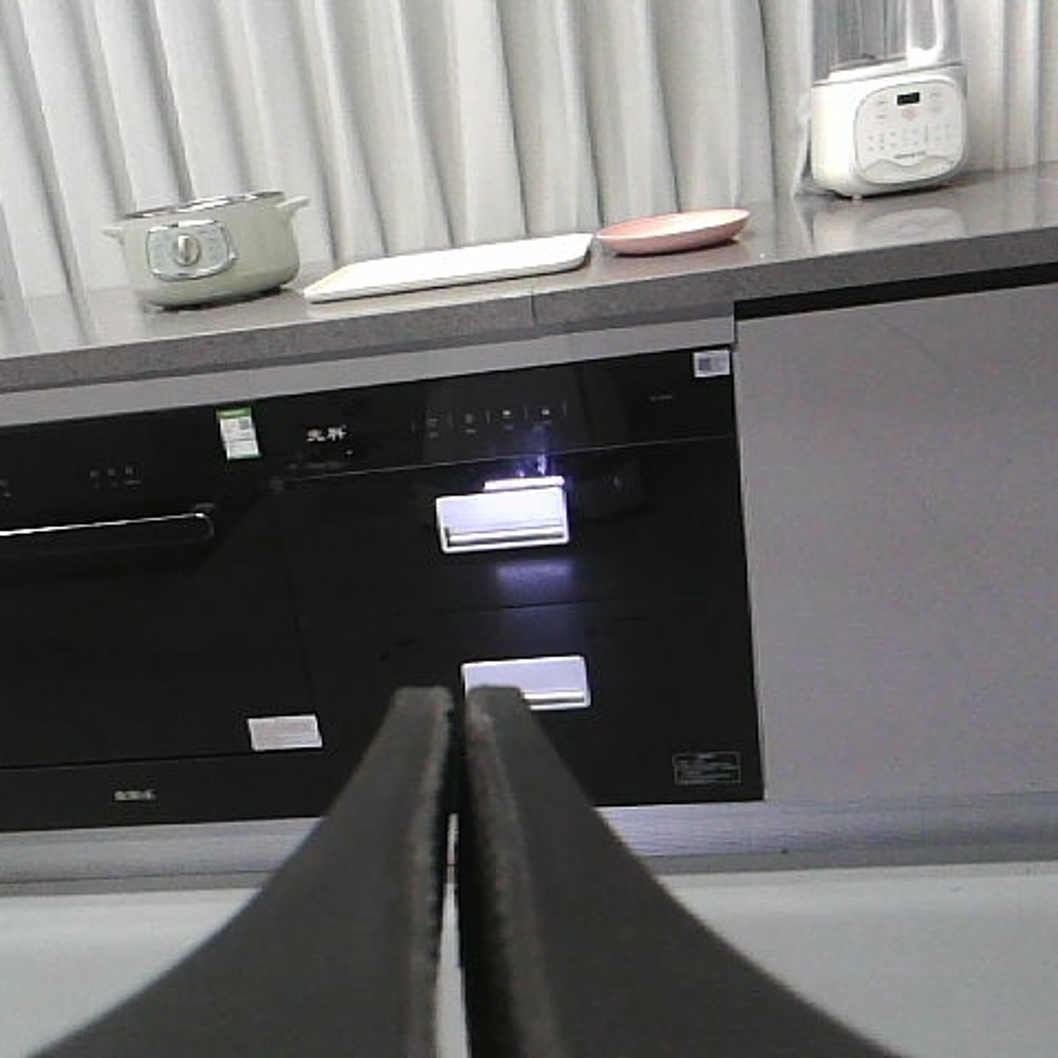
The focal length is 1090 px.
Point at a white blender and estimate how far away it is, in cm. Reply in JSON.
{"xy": [889, 122], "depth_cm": 153.1}
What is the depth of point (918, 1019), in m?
1.236
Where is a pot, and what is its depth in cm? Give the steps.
Pixel: (199, 252)
Opposite edges: (126, 262), (294, 238)
Size in pixels = √((294 − 126)² + (262 − 238)²) = 170 px
Actual size ≈ 23.7 cm
Depth = focal length × actual size / size in pixels = 1090 × 23.7 / 170 = 152.0 cm
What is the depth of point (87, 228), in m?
1.974
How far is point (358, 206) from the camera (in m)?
1.876
